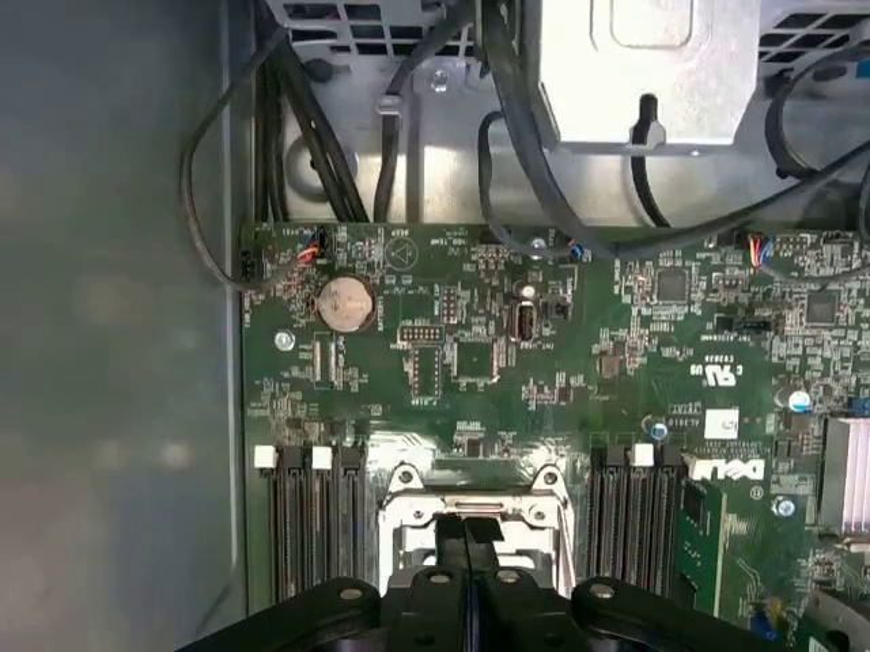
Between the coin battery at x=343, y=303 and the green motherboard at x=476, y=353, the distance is 0.05 metres.
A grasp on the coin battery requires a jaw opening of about 0.02 metres.
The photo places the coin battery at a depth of 0.20 metres.
